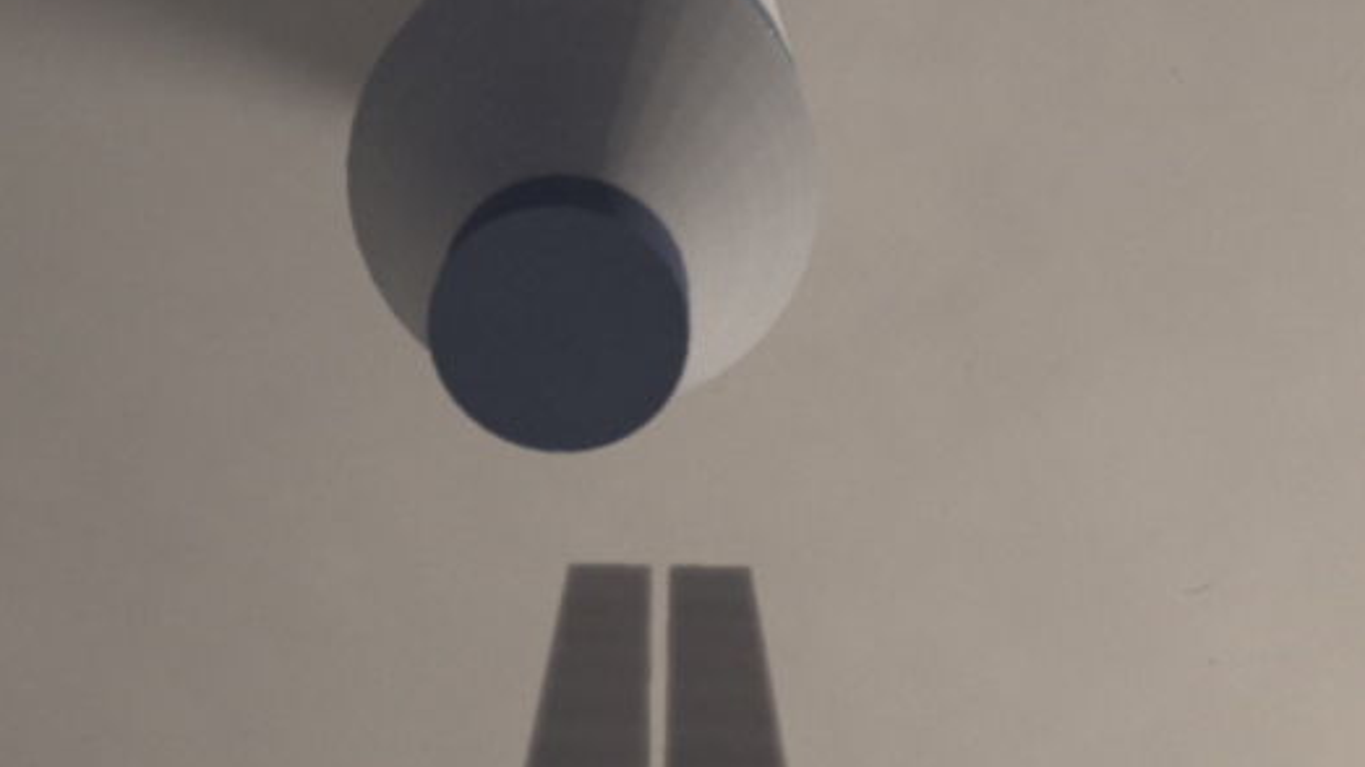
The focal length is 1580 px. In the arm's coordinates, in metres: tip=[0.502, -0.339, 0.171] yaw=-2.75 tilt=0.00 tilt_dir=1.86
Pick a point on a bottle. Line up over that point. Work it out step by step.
Bottle: pixel (588, 113)
Where the gripper would land: (665, 306)
Error right in the image ≈ -0.010 m
Error up in the image ≈ 0.015 m
Image right, in the arm's axes = (cos(yaw), sin(yaw)) = (cos(-2.75), sin(-2.75)) = (-0.924, -0.382)
Image up, in the arm's axes = (-sin(yaw), cos(yaw)) = (0.382, -0.924)
Move = error right * image right + error up * image up = -0.010 * (-0.924, -0.382) + 0.015 * (0.382, -0.924) = (0.015, -0.010) m
New position = tip + move = (0.502, -0.339) + (0.015, -0.010) = (0.517, -0.349) m
Length of the move = sqrt(0.015^2 + (-0.010)^2) = 0.018 m
Lined up to begin with (within 0.02 m)? 0.018 < 0.02, so yes
